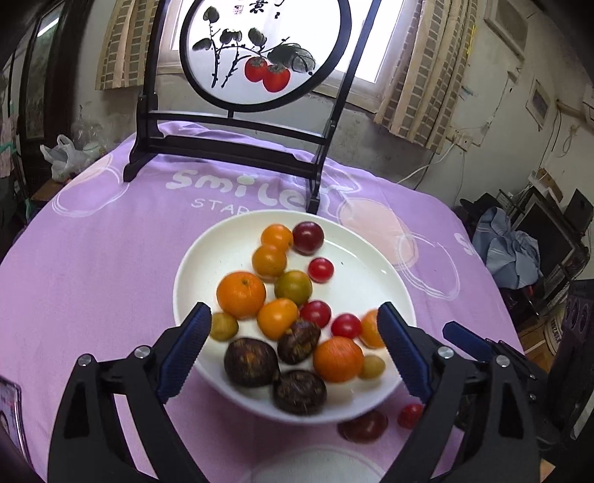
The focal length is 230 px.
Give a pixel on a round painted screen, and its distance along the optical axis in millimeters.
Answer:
(260, 56), 255 millimeters

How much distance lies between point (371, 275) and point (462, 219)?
116.6 cm

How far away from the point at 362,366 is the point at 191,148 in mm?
430

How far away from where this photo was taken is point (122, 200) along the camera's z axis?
27.9 cm

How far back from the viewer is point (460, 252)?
40.3 cm

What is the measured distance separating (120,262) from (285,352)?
21.2 centimetres

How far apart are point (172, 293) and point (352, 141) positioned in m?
1.004

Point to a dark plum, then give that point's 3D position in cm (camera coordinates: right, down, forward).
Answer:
(307, 238), at (1.7, -0.8, 28.0)

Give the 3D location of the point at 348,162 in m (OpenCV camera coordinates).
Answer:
(0.268, -0.398, 1.039)

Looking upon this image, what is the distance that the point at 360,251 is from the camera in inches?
11.98

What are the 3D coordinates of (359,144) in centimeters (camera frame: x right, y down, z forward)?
(31.2, -47.0, 97.0)

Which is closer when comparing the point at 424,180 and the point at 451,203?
the point at 424,180

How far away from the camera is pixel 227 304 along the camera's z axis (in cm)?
18.8

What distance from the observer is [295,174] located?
0.404 meters

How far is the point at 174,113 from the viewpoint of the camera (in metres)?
0.318

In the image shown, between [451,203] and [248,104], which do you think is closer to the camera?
[248,104]

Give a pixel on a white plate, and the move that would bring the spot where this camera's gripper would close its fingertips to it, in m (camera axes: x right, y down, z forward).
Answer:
(356, 268), offset (0.086, -0.003, 0.170)

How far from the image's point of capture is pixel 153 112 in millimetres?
311

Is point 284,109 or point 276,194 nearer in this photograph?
point 276,194

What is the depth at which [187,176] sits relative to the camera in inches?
14.11
